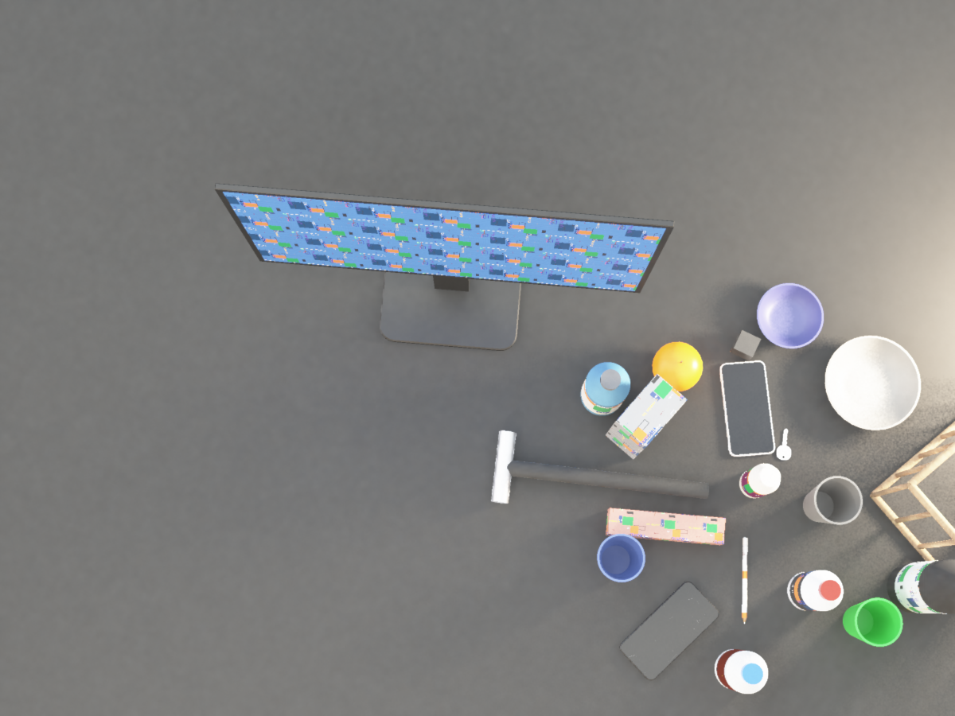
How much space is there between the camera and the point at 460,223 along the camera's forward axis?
172.4 cm

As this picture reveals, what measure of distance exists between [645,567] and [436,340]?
1.586 feet

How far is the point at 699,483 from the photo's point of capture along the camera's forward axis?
2072 mm

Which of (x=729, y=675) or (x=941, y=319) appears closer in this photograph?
(x=729, y=675)

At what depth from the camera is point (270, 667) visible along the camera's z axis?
2041 mm

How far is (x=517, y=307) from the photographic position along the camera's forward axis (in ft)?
7.001

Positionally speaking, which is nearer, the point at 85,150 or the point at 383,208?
the point at 383,208

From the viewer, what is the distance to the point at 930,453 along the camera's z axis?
6.661 ft

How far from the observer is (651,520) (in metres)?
2.045

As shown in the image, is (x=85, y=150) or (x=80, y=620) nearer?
(x=80, y=620)

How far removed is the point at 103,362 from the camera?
2128 millimetres

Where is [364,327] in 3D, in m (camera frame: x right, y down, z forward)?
(-0.181, -0.049, 2.138)

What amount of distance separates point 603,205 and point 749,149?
0.259 meters

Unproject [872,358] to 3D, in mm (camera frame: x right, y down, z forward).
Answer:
(627, 1, 2121)

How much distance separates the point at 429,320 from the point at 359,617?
18.80 inches

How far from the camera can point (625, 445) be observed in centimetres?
204.3

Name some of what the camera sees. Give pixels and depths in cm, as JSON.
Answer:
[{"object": "hammer", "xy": [580, 476], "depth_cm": 206.9}, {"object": "phone", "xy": [746, 408], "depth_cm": 210.6}]

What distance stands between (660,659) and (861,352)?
577 mm
